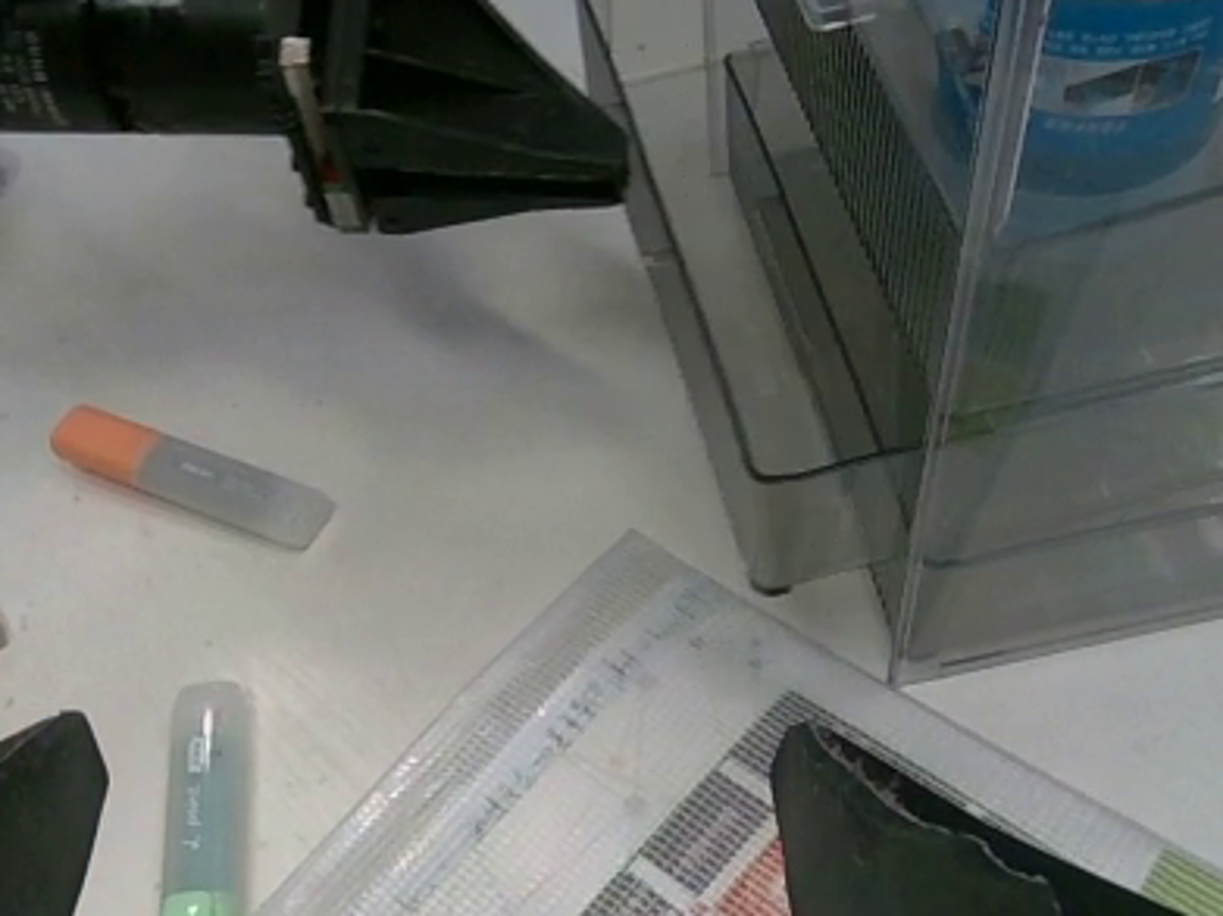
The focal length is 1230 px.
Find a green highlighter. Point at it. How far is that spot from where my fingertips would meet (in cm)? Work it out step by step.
Where the fingertips would meet: pixel (433, 752), depth ≈ 14.9 cm
Green highlighter: pixel (211, 714), depth ≈ 39.8 cm
Forward = object depth − fingertip depth = 39.8 − 14.9 = 24.9 cm
Right of the fingertips ≈ -8.3 cm
Down from the fingertips ≈ 1.5 cm
Distance = √(forward² + right² + down²) = √(24.9² + (-8.3)² + 1.5²) = 26.3 cm
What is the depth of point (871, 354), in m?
0.341
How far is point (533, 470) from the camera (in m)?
0.432
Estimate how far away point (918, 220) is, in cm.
26.2
